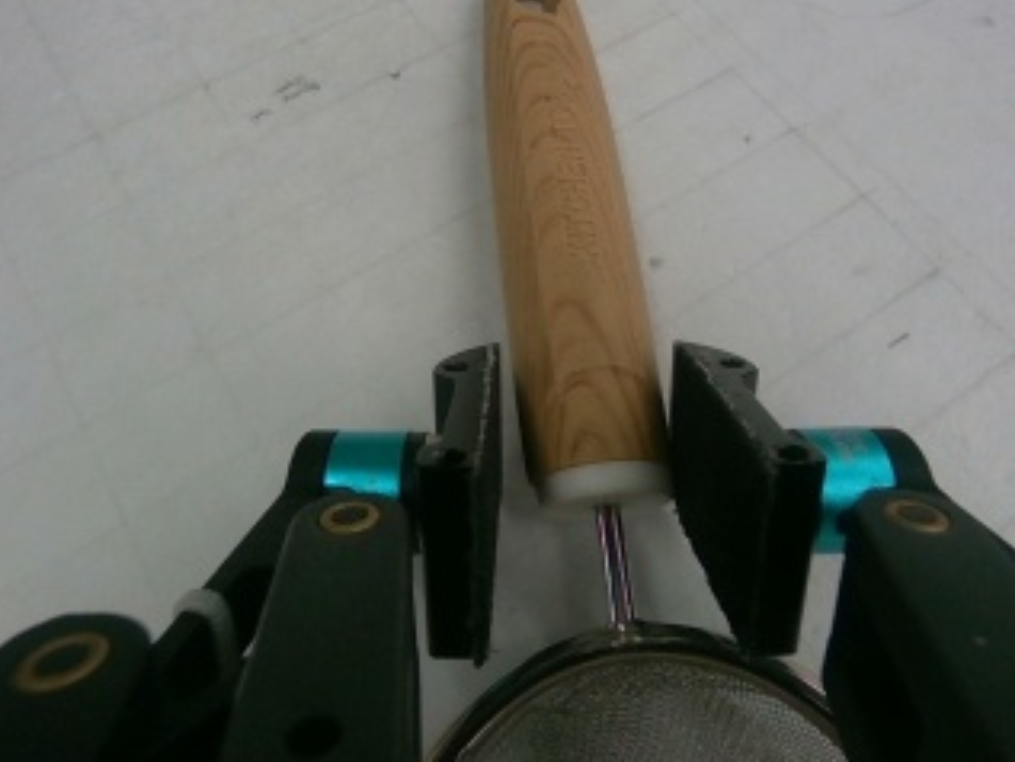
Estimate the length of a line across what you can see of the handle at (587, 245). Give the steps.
Real size ≈ 1.8 cm
Endpoints: (505, 256), (632, 240)
Size in pixels = √((632 − 505)² + (256 − 240)²) = 128 px
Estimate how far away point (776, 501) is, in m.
0.065
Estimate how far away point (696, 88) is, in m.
0.144
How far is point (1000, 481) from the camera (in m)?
0.113
